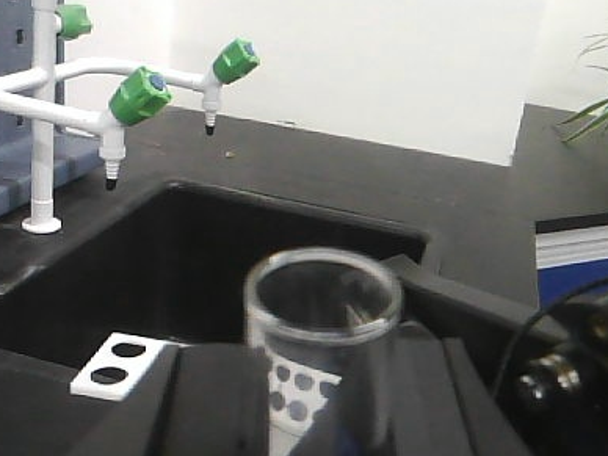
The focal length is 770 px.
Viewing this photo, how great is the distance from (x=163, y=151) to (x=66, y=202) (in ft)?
0.93

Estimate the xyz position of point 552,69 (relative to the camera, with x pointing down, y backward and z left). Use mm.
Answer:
(-383, -1858, -599)

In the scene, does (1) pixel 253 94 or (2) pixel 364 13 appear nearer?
(2) pixel 364 13

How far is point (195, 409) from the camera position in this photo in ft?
0.34

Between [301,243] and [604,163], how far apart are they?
0.73 metres

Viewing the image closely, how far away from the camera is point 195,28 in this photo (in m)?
1.48

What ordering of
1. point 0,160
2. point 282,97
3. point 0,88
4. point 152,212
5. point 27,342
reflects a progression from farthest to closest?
point 282,97 → point 152,212 → point 0,160 → point 27,342 → point 0,88

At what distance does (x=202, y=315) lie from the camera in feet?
3.84

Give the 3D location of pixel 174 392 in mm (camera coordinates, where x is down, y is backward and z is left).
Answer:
(22, -107, 18)

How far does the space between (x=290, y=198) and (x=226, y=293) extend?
171 millimetres

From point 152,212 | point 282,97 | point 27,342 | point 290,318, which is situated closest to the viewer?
point 290,318

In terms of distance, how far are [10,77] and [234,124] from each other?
0.69m

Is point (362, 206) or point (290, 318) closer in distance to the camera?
point (290, 318)

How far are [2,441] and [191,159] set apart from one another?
71.6 centimetres

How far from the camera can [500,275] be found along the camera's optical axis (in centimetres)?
96.9

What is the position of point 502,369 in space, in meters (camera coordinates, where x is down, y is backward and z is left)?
(0.040, -0.221, -0.056)

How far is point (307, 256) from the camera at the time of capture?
11.1cm

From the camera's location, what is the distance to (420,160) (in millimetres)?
1393

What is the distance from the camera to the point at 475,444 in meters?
0.10

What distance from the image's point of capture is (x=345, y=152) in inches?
54.80

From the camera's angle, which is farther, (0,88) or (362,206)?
(362,206)

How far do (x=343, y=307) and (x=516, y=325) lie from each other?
0.12 meters

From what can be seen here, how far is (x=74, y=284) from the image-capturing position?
905 millimetres
